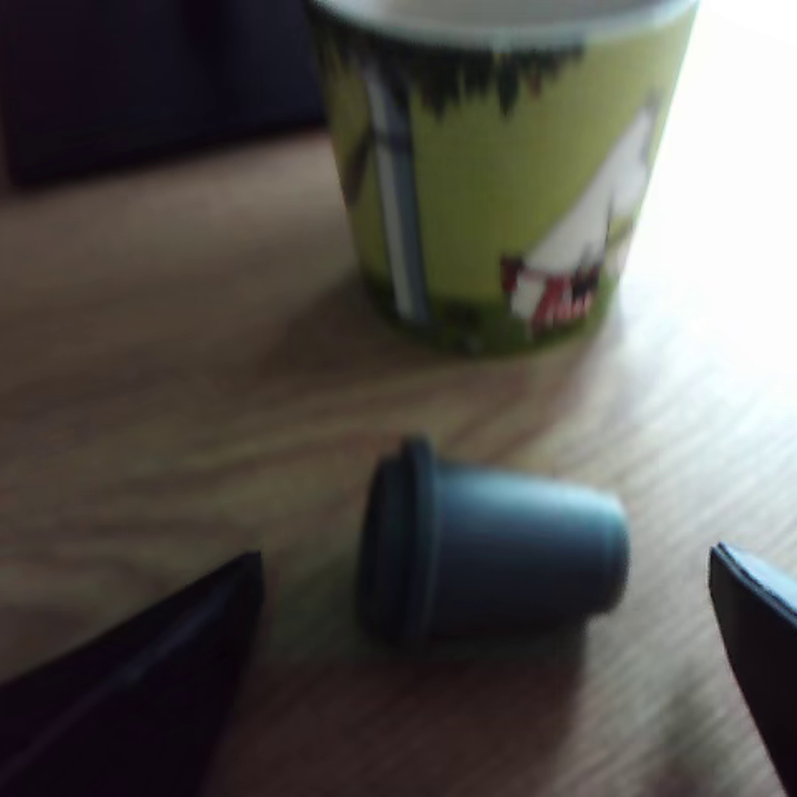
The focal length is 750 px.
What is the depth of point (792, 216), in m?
0.23
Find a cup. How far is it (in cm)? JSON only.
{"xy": [474, 552], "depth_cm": 11.7}
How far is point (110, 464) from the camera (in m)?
0.17
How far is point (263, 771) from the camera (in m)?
0.12
